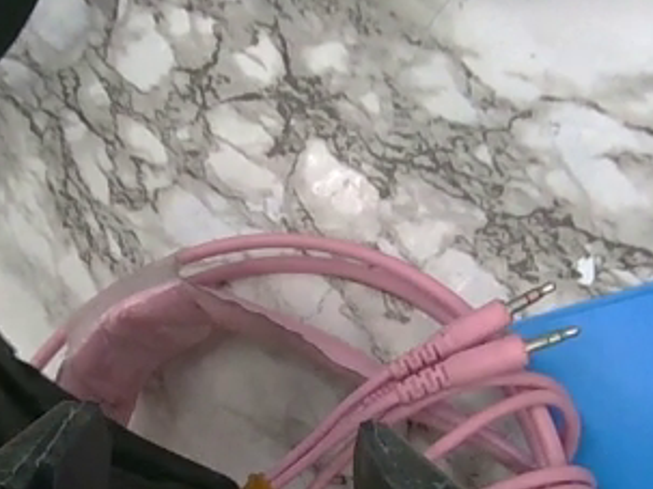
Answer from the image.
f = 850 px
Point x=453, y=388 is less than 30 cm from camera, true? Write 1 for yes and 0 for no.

1

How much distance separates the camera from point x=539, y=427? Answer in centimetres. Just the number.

22.3

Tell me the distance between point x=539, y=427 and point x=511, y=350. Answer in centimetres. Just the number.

2.5

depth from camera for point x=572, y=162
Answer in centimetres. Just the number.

27.6

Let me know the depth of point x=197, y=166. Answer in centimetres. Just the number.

30.4

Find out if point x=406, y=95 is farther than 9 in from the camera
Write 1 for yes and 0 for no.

1

